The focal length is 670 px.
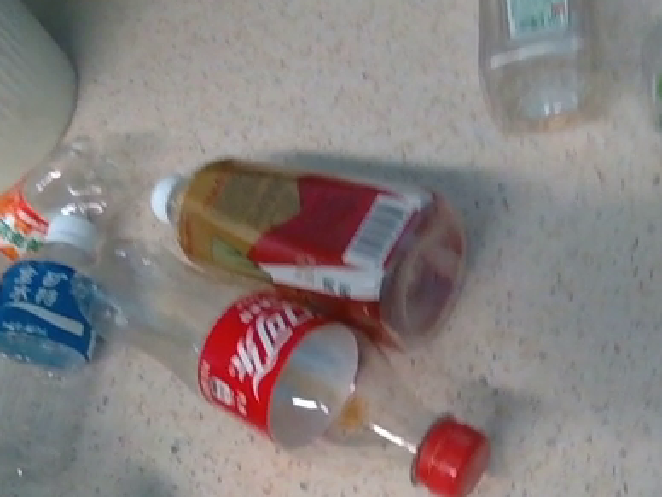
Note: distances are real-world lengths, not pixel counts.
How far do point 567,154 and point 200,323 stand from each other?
0.203m

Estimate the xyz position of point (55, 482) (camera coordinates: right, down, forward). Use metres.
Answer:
(-0.159, 0.135, 0.371)

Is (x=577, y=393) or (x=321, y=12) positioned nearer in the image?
(x=577, y=393)

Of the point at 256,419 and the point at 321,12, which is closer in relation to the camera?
the point at 256,419

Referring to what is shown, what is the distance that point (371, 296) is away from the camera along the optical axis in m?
0.278

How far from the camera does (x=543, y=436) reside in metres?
0.279

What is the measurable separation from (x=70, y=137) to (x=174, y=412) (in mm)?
287

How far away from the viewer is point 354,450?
312 mm

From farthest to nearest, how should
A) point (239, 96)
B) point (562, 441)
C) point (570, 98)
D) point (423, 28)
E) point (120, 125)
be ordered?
point (120, 125) > point (239, 96) > point (423, 28) > point (570, 98) > point (562, 441)

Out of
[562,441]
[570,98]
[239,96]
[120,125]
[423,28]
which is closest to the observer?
[562,441]

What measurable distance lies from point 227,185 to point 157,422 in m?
0.138

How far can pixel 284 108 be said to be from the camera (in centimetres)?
45.3

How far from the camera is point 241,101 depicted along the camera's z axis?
0.475 m

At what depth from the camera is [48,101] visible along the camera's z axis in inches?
21.04

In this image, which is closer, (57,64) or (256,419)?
(256,419)

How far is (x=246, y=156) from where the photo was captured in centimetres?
44.4

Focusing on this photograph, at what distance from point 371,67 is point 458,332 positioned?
19.9cm

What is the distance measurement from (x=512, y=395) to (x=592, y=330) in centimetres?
4.5

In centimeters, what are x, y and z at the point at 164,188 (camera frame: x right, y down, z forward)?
(-9.6, -3.4, 38.7)

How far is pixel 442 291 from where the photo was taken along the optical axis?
313 millimetres

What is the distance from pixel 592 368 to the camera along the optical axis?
28.6 centimetres

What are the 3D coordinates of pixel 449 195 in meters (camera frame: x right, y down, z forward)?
(0.063, -0.028, 0.363)

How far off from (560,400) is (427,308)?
0.069m
